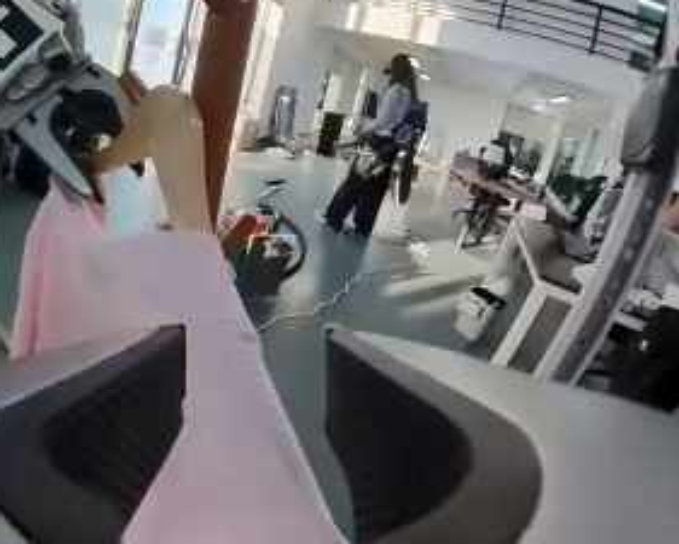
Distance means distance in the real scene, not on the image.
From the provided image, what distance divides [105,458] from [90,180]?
253 millimetres

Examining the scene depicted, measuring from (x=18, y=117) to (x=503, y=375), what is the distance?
348 millimetres

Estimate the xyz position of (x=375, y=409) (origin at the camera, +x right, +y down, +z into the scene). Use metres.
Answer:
(0.009, 0.032, 0.089)

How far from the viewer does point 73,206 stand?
0.799 feet

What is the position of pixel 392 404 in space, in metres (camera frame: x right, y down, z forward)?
(0.012, 0.029, 0.084)

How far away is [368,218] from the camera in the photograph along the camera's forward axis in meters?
3.32

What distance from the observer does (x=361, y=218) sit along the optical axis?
3311 mm

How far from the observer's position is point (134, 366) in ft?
0.25

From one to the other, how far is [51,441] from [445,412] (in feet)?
0.23

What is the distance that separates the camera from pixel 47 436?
0.05 m

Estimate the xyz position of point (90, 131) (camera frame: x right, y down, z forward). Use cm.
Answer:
(-22.9, -11.8, 26.9)

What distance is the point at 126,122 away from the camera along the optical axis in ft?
0.82

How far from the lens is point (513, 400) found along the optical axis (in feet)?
0.23

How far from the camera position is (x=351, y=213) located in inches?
131.55

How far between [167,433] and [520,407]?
84 mm

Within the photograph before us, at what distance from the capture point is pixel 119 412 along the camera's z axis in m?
0.07
